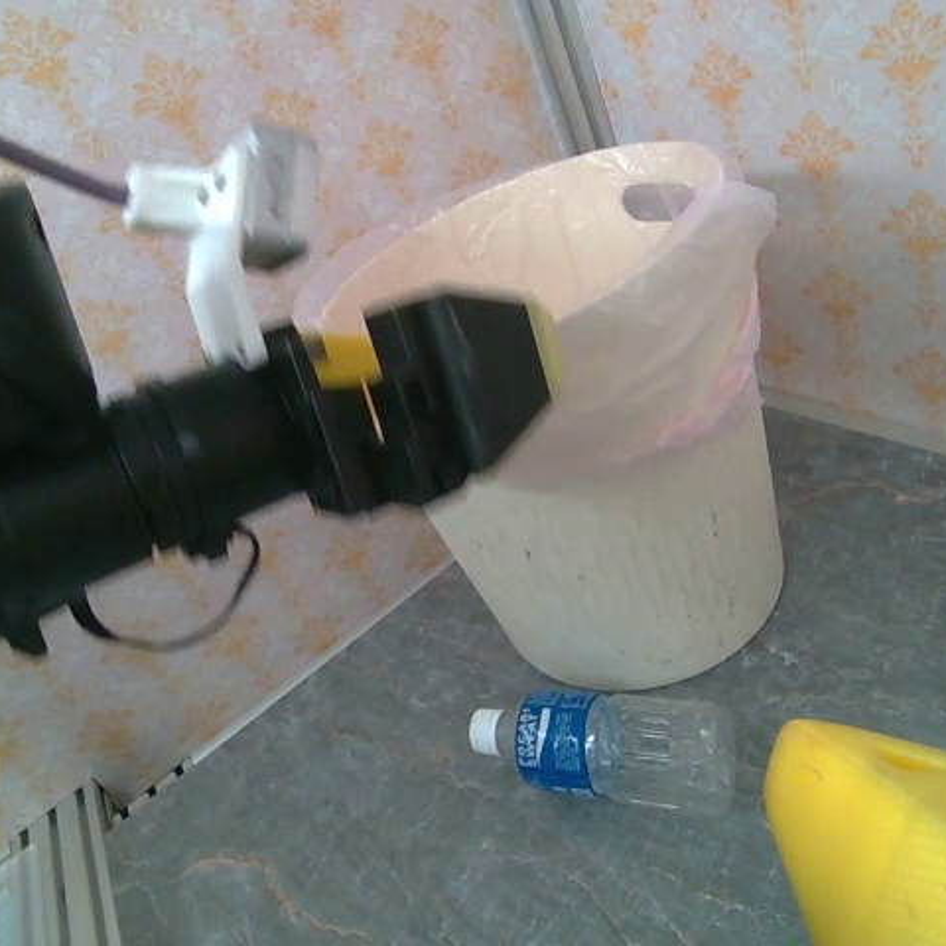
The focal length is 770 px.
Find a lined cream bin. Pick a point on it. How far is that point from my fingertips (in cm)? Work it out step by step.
Where the fingertips would meet: at (383, 756), depth ≈ 9.3 cm
Lined cream bin: at (619, 546), depth ≈ 44.9 cm
Ahead = object depth - fingertip depth = 44.9 - 9.3 = 35.6 cm
Right of the fingertips ≈ 13.9 cm
Down from the fingertips ≈ 1.2 cm
Straight-line distance = sqrt(ahead^2 + right^2 + down^2) = sqrt(35.6^2 + 13.9^2 + 1.2^2) = 38.2 cm
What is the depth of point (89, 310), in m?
0.601
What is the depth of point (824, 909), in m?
0.083
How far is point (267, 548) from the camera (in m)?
0.731
